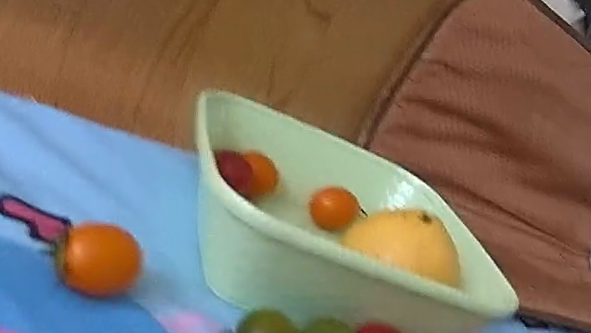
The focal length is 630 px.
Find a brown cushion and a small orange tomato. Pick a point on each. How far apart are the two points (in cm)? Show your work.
Brown cushion: pixel (510, 127), depth ≈ 55.0 cm
Small orange tomato: pixel (97, 257), depth ≈ 23.6 cm
Gap in the image plane ≈ 31.4 cm
Depth gap = 55.0 − 23.6 = 31.4 cm
Straight-line distance = √(gap in the image plane² + depth gap²) = √(31.4² + 31.4²) = 44.4 cm
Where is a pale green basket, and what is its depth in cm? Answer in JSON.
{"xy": [324, 271], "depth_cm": 26.5}
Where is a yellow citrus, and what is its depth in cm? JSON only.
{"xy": [405, 249], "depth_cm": 30.5}
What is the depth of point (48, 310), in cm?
22.6
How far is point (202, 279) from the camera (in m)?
0.296
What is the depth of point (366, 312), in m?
0.283
